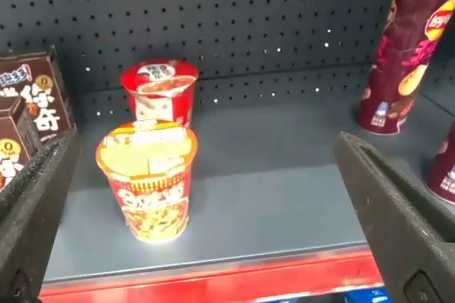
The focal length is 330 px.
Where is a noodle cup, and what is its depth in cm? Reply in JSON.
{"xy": [159, 80], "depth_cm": 40.9}
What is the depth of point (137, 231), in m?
0.338
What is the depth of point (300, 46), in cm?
49.6
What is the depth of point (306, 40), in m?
0.491
